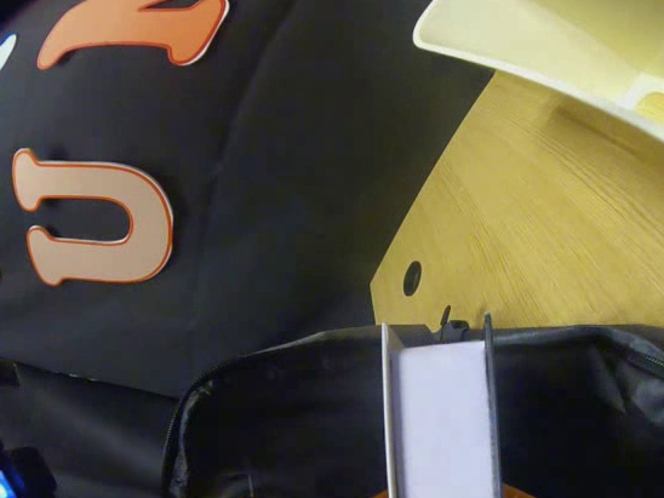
The distance from the camera to the white book at (444, 492) is 91 mm.
From where the picture was taken, the spot at pixel (433, 412) is about 109 mm away.
The depth of the spot at pixel (491, 97) is 462 mm.
Of the spot at pixel (160, 264) and the spot at pixel (568, 270), the one with the larger depth is the spot at pixel (160, 264).
The camera is separated from the spot at pixel (222, 348) by 776 mm.
The spot at pixel (459, 362) lies at roughly 115 mm from the camera.
